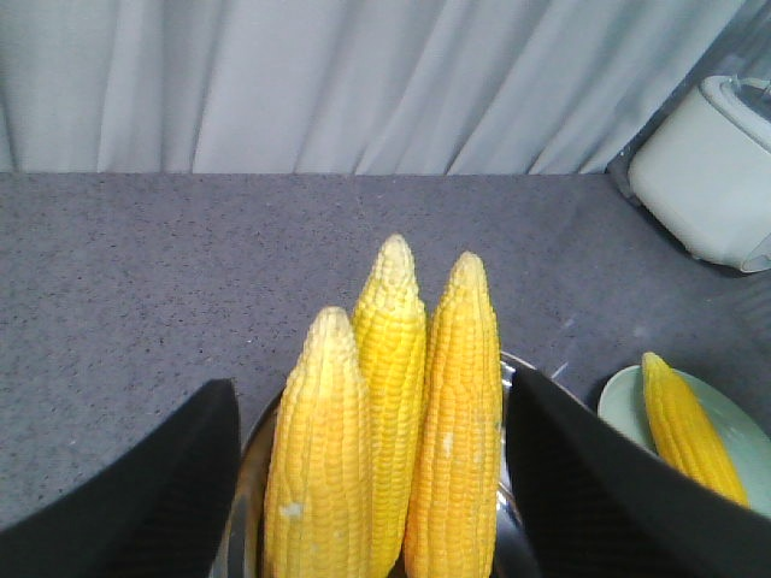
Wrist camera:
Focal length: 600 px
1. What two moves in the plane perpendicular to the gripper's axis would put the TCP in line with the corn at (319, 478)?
left by 0.8 in, down by 4.2 in
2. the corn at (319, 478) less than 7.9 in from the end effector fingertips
yep
